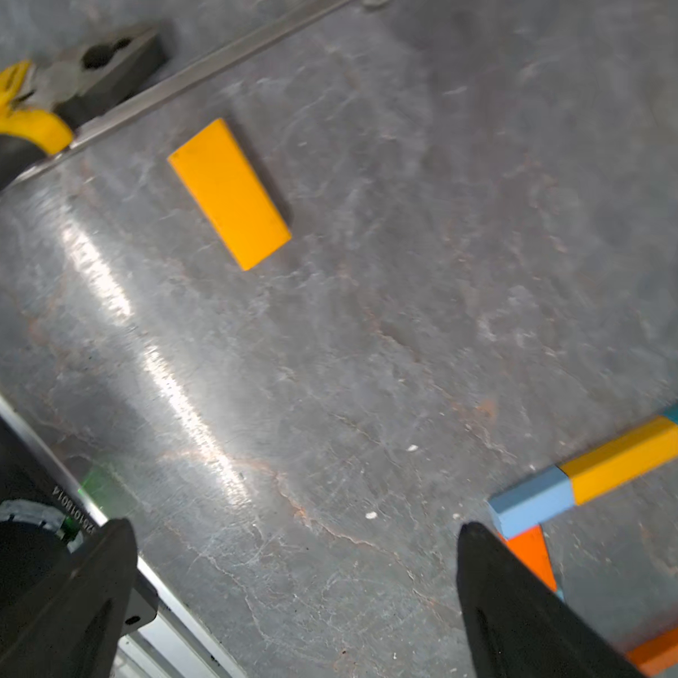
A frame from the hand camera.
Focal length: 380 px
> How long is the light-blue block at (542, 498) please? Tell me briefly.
Best guess, 6.4 cm.
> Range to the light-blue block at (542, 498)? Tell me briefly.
28.7 cm or so.
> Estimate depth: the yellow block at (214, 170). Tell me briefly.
Depth: 17.5 cm.
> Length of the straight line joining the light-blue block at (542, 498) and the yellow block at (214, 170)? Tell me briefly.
About 31.4 cm, straight-line.
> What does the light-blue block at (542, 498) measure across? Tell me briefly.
3.3 cm or so.
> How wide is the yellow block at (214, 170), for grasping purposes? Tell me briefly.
roughly 3.0 cm
